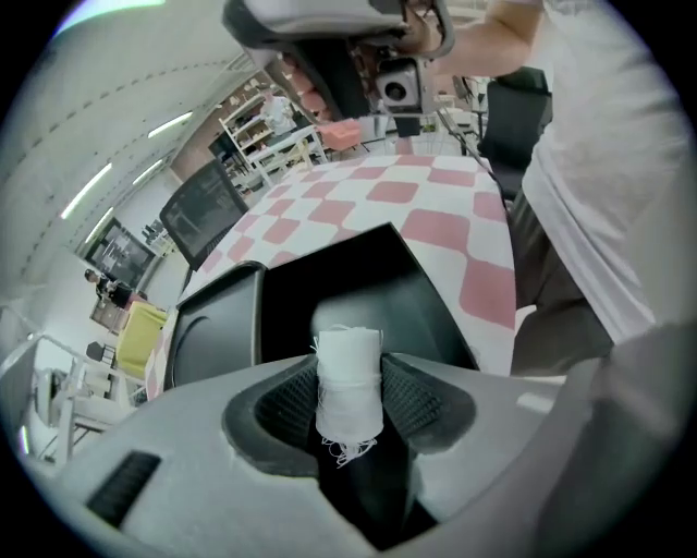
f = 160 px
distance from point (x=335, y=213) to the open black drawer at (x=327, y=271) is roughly 161 mm
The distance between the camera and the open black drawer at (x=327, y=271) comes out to 174 mm.
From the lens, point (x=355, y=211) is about 274 mm away.
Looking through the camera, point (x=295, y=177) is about 487 mm away.
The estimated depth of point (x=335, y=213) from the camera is 290 mm.
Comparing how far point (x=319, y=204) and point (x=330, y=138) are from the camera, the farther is point (x=330, y=138).
